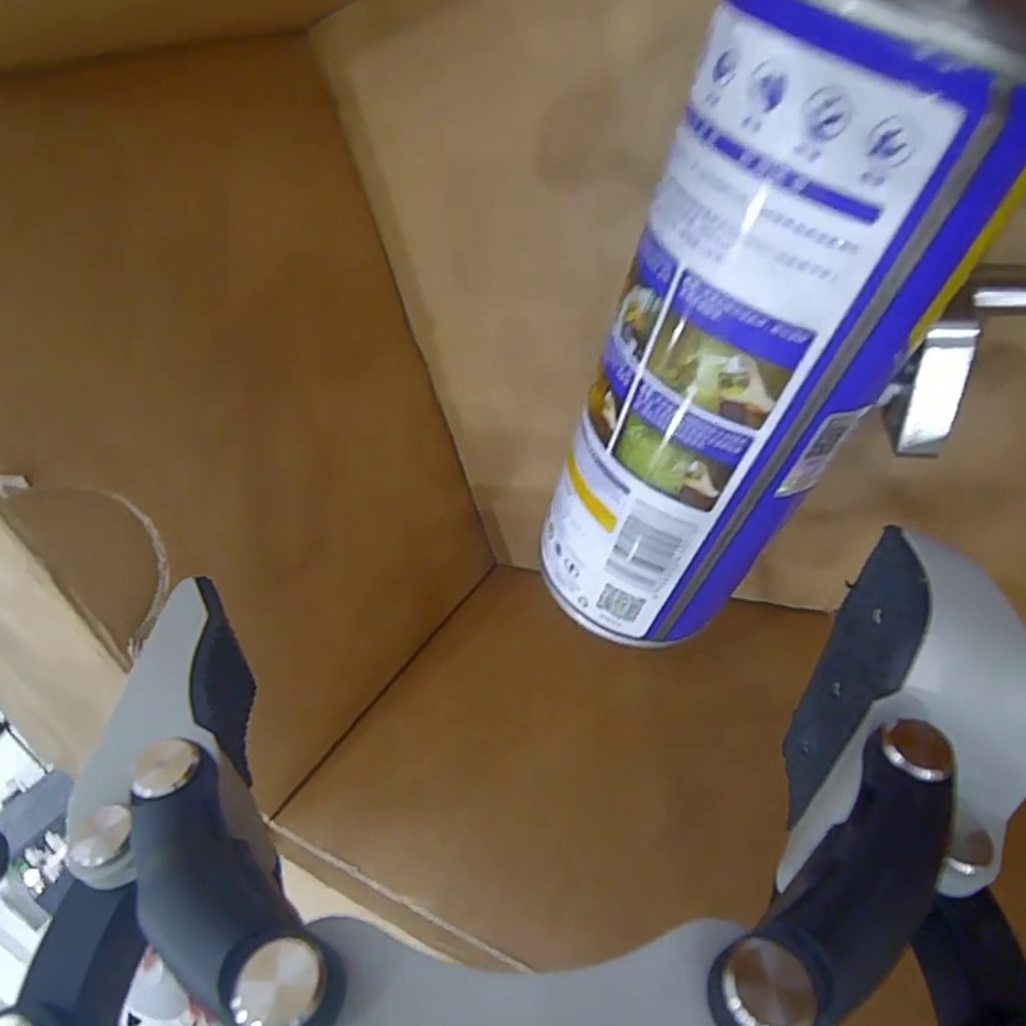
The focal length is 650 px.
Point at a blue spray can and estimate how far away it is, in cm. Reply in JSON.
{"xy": [792, 309], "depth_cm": 11.6}
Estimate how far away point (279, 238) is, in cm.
19.8
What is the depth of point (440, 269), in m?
0.23
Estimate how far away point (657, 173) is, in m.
0.17
